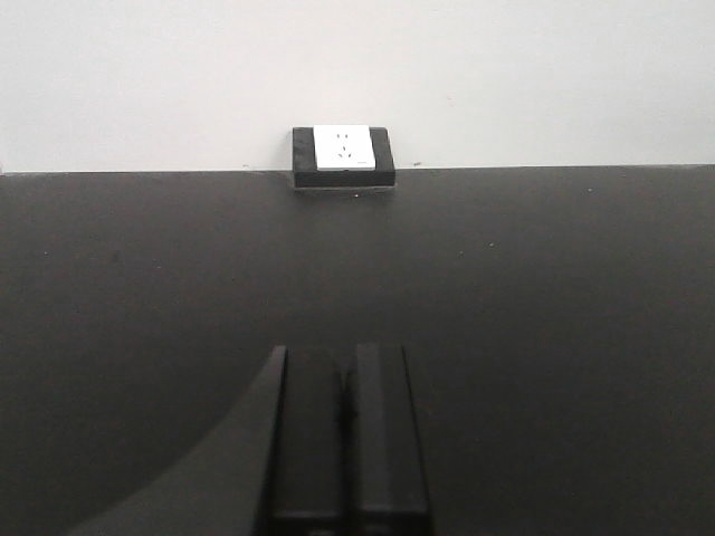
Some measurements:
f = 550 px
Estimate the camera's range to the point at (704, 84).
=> 0.902 m
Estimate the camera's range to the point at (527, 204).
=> 0.748 m
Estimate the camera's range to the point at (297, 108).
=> 0.833 m
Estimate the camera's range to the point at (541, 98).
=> 0.876 m
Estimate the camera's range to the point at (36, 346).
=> 0.423 m
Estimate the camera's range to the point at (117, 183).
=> 0.772 m
